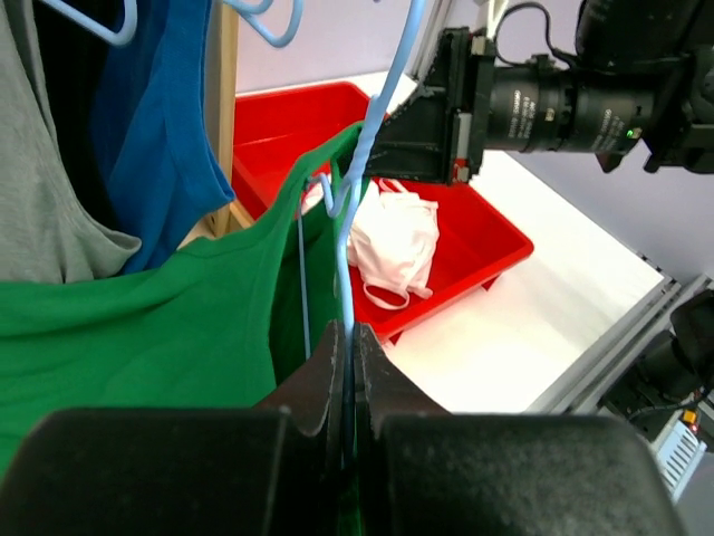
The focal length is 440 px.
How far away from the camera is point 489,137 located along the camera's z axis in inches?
11.59

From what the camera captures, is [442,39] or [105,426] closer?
[105,426]

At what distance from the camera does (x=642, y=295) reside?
689 mm

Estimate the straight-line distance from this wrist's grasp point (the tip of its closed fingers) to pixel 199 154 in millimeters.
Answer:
191

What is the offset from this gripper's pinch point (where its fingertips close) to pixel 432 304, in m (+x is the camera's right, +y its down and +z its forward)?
(0.082, 0.016, 0.326)

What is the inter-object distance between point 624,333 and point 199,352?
0.589 m

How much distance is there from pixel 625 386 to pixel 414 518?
62.8cm

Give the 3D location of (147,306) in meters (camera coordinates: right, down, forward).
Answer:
(-0.164, 0.027, 0.337)

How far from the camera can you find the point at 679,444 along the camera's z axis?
0.517m

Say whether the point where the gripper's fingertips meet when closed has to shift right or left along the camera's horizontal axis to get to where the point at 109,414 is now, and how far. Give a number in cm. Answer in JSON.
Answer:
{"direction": "left", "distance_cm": 1.7}

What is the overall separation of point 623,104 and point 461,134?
0.331 ft

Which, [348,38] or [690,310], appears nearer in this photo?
[690,310]

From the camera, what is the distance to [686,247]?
761 mm

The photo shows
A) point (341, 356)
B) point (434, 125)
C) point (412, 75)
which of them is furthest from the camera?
point (412, 75)

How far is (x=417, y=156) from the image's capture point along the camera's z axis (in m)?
0.314

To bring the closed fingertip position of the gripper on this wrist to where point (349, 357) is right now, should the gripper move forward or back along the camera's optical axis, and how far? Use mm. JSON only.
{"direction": "back", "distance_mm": 42}

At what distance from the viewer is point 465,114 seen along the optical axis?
0.282m

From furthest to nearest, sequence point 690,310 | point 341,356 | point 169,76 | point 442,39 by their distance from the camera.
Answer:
point 690,310 → point 442,39 → point 169,76 → point 341,356

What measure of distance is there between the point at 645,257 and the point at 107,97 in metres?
0.888

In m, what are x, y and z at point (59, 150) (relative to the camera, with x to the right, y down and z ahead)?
(-0.186, -0.076, 0.268)

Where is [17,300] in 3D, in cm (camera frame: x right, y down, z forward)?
(-23.3, 2.0, 29.3)

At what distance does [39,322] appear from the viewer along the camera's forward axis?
307mm

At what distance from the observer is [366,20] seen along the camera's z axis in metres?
0.861

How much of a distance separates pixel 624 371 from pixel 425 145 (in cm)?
45.2

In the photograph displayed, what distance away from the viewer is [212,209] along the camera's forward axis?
0.328 metres

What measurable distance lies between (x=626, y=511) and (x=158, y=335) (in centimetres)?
35.4

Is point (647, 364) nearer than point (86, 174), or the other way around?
point (86, 174)
